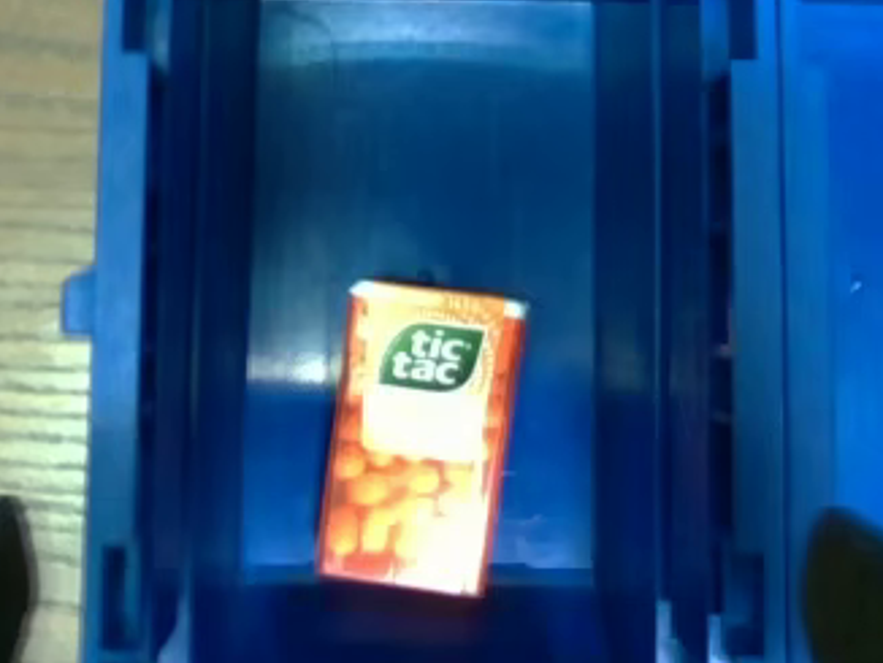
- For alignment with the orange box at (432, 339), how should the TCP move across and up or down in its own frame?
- Move 0.2cm right and 2.1cm down.
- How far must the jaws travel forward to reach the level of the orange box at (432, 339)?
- 7.5cm from the fingertips.
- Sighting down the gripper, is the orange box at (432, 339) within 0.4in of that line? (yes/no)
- no
